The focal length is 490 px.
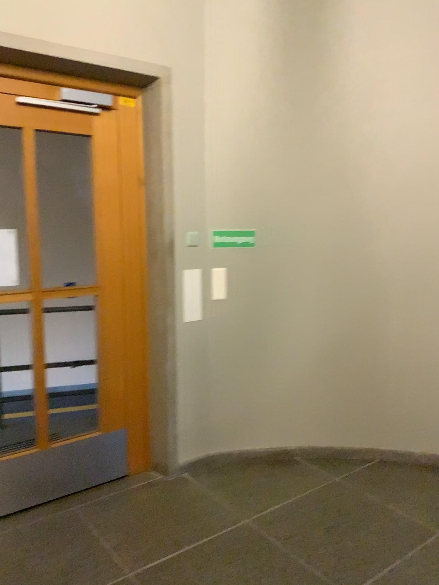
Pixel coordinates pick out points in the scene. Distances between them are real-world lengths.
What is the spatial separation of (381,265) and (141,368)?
168cm

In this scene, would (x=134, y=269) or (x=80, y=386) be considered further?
(x=80, y=386)

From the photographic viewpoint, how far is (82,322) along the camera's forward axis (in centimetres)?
407

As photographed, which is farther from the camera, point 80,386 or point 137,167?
point 80,386

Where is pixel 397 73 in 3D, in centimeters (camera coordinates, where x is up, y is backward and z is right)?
(132, -301, 111)

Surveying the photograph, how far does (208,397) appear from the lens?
3.20m

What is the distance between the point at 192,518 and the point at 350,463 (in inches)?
45.9

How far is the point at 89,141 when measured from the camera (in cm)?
278

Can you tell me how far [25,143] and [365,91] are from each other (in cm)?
205

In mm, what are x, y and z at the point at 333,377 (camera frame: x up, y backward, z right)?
(-615, -3287, 778)

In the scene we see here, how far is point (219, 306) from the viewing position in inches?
124

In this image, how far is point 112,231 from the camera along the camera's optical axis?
287 centimetres

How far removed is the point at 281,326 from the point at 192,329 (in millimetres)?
602

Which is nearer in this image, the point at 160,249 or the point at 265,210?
the point at 160,249

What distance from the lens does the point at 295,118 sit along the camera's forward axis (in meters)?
3.08

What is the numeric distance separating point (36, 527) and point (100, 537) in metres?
0.36

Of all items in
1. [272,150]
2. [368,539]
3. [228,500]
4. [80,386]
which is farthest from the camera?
[80,386]

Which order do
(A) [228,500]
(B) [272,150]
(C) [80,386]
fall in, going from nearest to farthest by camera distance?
(A) [228,500] → (B) [272,150] → (C) [80,386]

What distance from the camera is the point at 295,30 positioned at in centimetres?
301

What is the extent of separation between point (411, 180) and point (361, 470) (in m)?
1.87

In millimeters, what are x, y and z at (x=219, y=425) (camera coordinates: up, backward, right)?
(-928, -3250, 6)

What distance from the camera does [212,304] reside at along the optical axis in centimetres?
314

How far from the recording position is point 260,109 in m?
3.05
